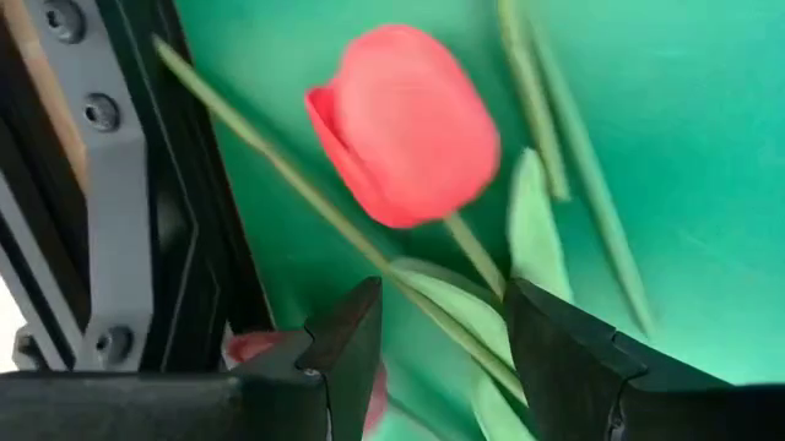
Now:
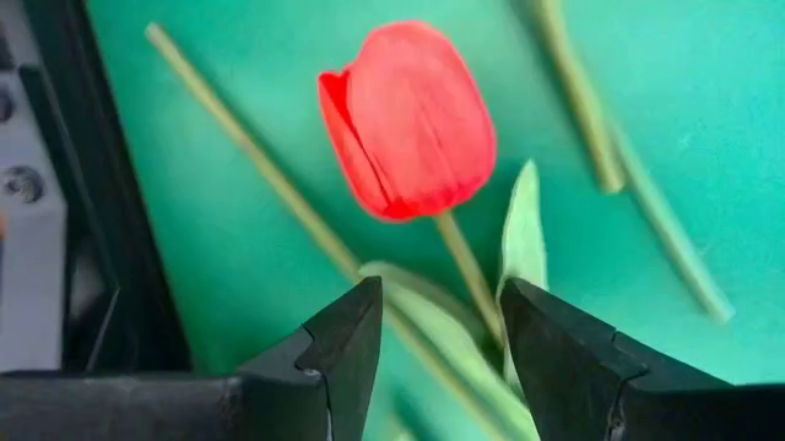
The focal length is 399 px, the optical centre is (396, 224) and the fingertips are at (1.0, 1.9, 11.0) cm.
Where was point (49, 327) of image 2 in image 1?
[140, 258]
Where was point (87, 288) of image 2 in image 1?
[171, 221]
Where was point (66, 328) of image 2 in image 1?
[156, 258]
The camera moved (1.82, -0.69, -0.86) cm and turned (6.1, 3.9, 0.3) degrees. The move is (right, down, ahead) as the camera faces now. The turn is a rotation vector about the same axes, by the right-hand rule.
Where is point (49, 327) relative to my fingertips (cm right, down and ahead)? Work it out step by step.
Same point in image 1: (140, 258)
Lens distortion: small
With the camera's turn undone = (140, 258) rotated by (-6.1, -3.9, -0.3) degrees = (96, 306)
Shift in x = 96 - 49 = 47 px
Pixels from centre = 96 - 396 = -300 px
Depth = (focal length * move right - pixels from centre * move ahead) / shift = (399 * 1.82 - (-300) * (-0.86)) / 47 = (726.18 - 258) / 47 = 468.18 / 47 = 10.0 cm
Right of the camera = (x - centre x) * depth / focal length = (49 - 396) * 10.0 / 399 = -8.7 cm
Down from the camera = (y - centre y) * depth / focal length = (327 - 224) * 10.0 / 399 = 2.6 cm
Offset = (right, down, depth) - fingertips = (-8.7, 2.6, 10.0) - (1.0, 1.9, 11.0) = (-9.7, 0.7, -1.0) cm
Would closing now pinch that exact spot? no
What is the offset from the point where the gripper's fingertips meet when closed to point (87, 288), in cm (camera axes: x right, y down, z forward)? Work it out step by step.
Same point in image 1: (171, 221)
Lens distortion: small
With the camera's turn undone = (171, 221) rotated by (-6.1, -3.9, -0.3) degrees = (133, 266)
Shift in x = 133 - 87 = 46 px
Pixels from centre = 133 - 396 = -263 px
Depth = (focal length * move right - pixels from centre * move ahead) / shift = (399 * 1.82 - (-263) * (-0.86)) / 46 = (726.18 - 226.18) / 46 = 500 / 46 = 10.9 cm
Right of the camera ≈ -8.6 cm
Down from the camera ≈ 1.8 cm
Offset = (right, down, depth) - fingertips = (-8.6, 1.8, 10.9) - (1.0, 1.9, 11.0) = (-9.6, -0.1, -0.1) cm
Would closing now pinch that exact spot? no
